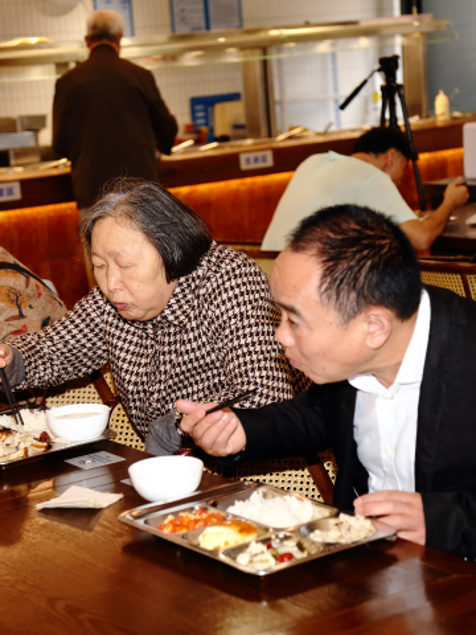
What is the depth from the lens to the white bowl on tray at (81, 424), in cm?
184.3
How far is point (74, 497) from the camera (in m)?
1.55
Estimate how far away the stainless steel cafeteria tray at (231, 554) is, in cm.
135.0
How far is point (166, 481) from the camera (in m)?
1.52
